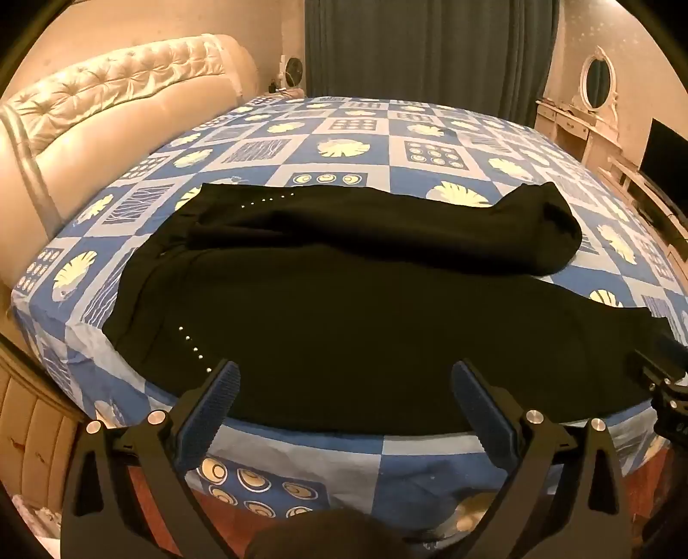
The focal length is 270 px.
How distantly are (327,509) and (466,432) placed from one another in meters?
0.12

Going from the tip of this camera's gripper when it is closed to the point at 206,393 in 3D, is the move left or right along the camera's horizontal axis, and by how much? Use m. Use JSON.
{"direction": "left", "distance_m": 0.049}

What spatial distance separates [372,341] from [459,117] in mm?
1278

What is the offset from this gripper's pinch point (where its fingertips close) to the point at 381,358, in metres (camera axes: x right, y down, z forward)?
(0.030, 0.023, 0.078)

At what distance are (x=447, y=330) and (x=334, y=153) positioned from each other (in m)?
0.49

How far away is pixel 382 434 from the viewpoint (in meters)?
0.17

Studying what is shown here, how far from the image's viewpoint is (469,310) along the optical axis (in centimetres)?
24.1

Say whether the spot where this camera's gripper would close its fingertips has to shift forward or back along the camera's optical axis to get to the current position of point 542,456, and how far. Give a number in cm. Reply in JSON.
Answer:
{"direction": "back", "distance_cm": 8.7}

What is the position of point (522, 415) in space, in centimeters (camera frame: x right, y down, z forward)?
(5.4, 3.9, 6.1)

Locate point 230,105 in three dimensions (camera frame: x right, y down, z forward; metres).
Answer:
(-0.645, -1.020, 1.110)

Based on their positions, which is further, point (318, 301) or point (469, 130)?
point (469, 130)

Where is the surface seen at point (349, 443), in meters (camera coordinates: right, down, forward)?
(0.003, 0.114, 0.169)

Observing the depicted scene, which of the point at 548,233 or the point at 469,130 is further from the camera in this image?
the point at 469,130

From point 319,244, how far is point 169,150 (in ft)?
2.91

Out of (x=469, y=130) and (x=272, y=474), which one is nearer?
(x=272, y=474)

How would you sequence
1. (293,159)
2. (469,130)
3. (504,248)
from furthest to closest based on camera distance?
(469,130)
(293,159)
(504,248)

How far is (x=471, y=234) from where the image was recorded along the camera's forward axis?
0.29 metres

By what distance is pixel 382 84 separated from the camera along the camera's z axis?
2189 mm

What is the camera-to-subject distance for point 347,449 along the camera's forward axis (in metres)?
0.17

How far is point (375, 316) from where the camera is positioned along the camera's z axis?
9.28 inches

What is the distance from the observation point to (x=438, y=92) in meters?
2.13

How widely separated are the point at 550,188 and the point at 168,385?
692 mm

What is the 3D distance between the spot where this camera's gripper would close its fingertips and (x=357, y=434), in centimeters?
8.5

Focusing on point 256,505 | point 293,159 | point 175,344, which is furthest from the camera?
point 293,159

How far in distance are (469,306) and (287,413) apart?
0.639ft

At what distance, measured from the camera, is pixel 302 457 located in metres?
0.17

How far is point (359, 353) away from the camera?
212 mm
